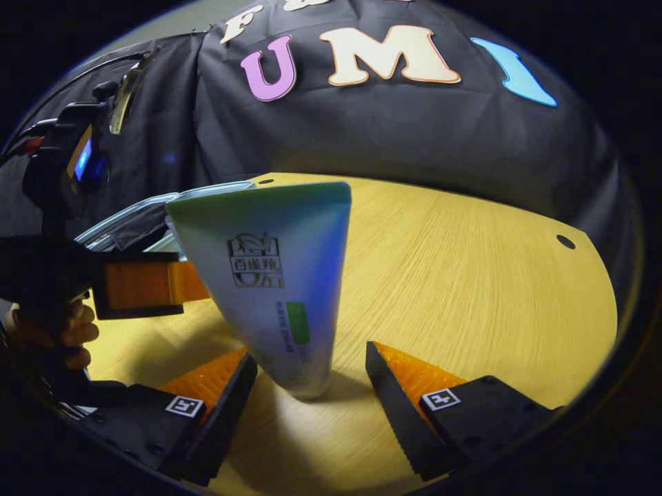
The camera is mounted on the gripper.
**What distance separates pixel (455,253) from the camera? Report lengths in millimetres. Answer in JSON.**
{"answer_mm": 278}

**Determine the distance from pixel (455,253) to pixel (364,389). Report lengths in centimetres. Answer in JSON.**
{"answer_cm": 23.6}

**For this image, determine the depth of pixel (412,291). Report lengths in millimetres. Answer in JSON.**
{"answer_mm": 223}

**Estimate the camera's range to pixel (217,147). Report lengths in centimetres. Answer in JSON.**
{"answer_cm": 87.2}

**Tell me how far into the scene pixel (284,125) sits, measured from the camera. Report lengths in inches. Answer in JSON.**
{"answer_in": 26.3}

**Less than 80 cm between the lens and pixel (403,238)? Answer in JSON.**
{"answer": true}

